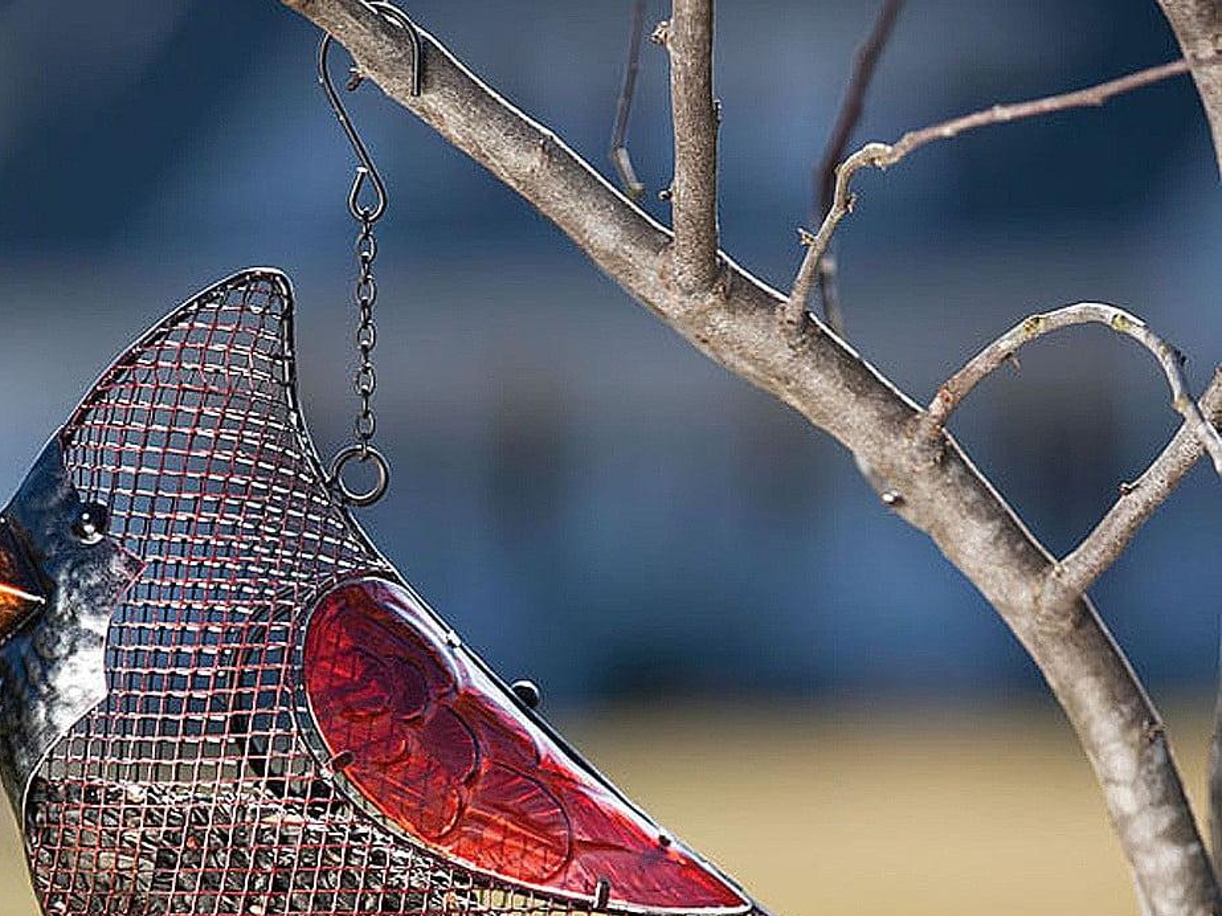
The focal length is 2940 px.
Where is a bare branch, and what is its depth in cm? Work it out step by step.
Location: (928, 138)
Endpoints: (783, 314), (1182, 57)
Span in the image = sqrt((1182 - 783)^2 + (314 - 57)^2) = 475 px
True span: about 13.9 cm
Distance from the camera = focal length * true span / span in the image = 2940 * 13.9 / 475 = 86.0 cm
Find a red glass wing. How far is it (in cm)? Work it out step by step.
Location: (475, 761)
Endpoints: (309, 630), (740, 906)
Span in the image = sqrt((740 - 309)^2 + (906 - 630)^2) = 512 px
True span: about 15.6 cm
Distance from the camera = focal length * true span / span in the image = 2940 * 15.6 / 512 = 89.6 cm
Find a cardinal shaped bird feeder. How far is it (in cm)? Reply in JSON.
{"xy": [379, 805], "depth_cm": 89.4}
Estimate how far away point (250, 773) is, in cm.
91.1
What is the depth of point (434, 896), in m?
0.900
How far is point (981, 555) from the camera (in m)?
0.921
